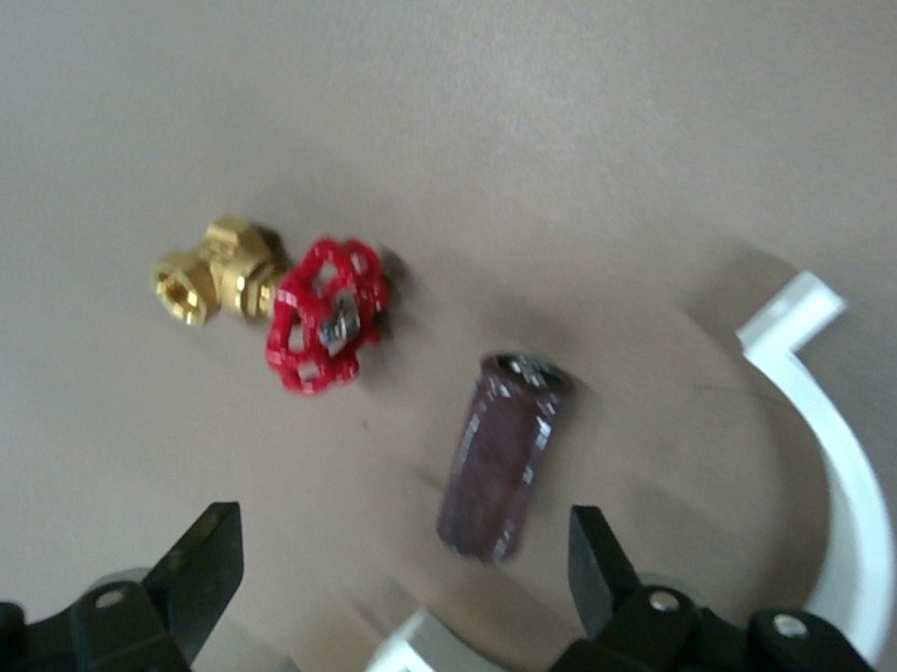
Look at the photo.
(1) How far is the dark-brown electrolytic capacitor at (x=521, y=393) laterally from where the fingertips are? A rough figure will do.
Solution: right: 3 centimeters
